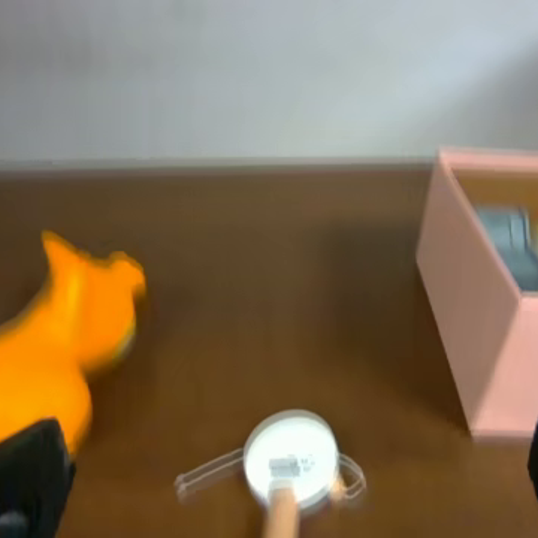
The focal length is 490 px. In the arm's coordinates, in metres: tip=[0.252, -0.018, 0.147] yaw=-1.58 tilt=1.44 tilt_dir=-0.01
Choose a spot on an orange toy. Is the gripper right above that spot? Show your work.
Orange toy: at (15, 374)
Going straight down, the gripper lands: below the picture
Gap right in the picture ≈ -0.138 m
Gap up in the picture ≈ 0.107 m
Picture right, in the arm's axes = (cos(yaw), sin(yaw)) = (cos(-1.58), sin(-1.58)) = (-0.009, -1.000)
Picture up, in the arm's axes = (-sin(yaw), cos(yaw)) = (1.000, -0.009)
Move = gap right × picture right + gap up × picture up = -0.138 × (-0.009, -1.000) + 0.107 × (1.000, -0.009) = (0.108, 0.137) m
New position = tip + move = (0.252, -0.018) + (0.108, 0.137) = (0.360, 0.119) m
Length of the move = √(0.108² + 0.137²) = 0.174 m
Lined up (within 0.02 m)? 0.174 ≥ 0.02, so no
